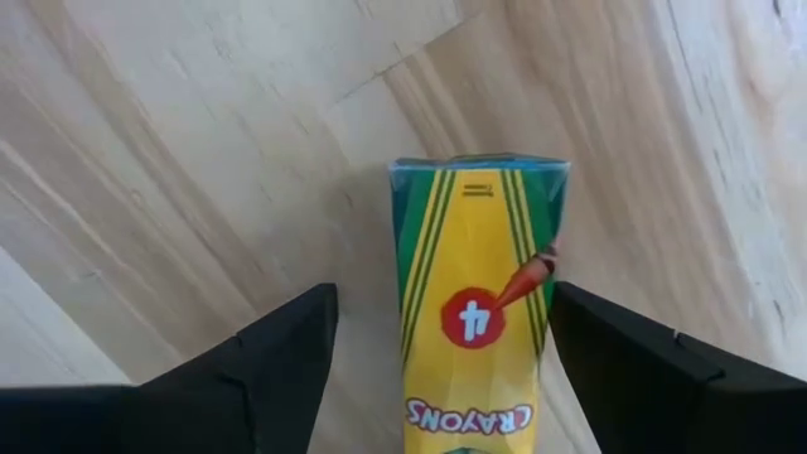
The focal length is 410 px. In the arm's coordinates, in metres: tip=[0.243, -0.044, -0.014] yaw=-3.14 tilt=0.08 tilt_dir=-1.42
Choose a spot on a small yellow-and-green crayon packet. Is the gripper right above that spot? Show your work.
Small yellow-and-green crayon packet: at (473, 252)
Going straight down, the gripper lands at: (451, 296)
Error right in the image: about 0.002 m
Error up in the image: about 0.021 m
Image right, in the arm's axes = (cos(yaw), sin(yaw)) = (cos(-3.14), sin(-3.14)) = (-1.000, -0.002)
Image up, in the arm's axes = (-sin(yaw), cos(yaw)) = (0.002, -1.000)
Move = error right * image right + error up * image up = 0.002 * (-1.000, -0.002) + 0.021 * (0.002, -1.000) = (-0.002, -0.021) m
Target = tip + move = (0.243, -0.044) + (-0.002, -0.021) = (0.241, -0.065) m
Distance to move = sqrt((-0.002)^2 + (-0.021)^2) = 0.021 m
Lined up (within 0.02 m)? 0.021 >= 0.02, so no
